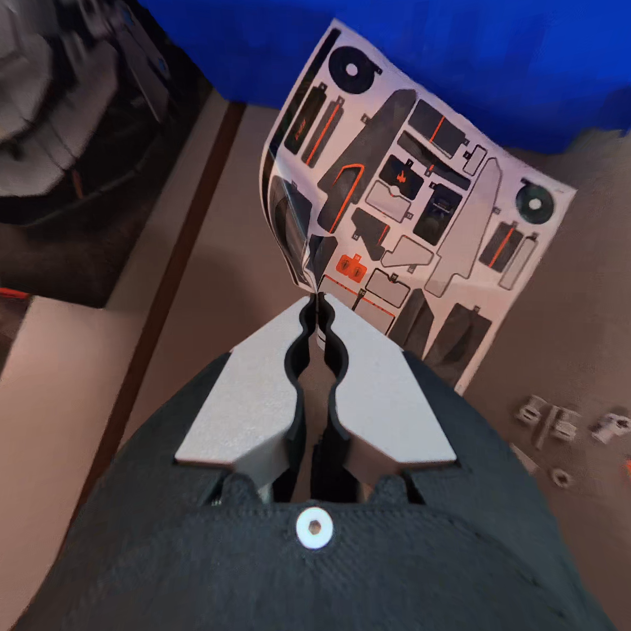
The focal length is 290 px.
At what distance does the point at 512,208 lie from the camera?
16.8 centimetres

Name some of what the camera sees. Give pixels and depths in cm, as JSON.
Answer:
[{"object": "sticker sheet", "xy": [420, 205], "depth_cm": 16.5}]

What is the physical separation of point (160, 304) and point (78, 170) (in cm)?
10.8

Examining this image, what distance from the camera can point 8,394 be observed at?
287 mm

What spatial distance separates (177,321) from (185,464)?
0.654 ft

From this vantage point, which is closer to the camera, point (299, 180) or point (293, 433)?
point (293, 433)

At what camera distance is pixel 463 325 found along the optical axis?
0.17m

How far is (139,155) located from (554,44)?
272 millimetres

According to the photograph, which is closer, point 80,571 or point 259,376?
point 80,571

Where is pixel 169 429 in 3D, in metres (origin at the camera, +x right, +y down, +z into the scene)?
(-0.035, 0.028, 0.069)

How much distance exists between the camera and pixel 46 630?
3.9 cm

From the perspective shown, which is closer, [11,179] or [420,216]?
[420,216]

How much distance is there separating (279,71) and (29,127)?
0.527 ft

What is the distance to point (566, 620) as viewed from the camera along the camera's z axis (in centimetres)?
3.9

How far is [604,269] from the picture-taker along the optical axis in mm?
156

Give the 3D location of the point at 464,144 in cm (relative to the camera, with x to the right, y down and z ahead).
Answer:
(8.3, -9.5, 16.6)

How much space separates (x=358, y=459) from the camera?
6.7 cm

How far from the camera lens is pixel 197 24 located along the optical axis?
0.632 ft
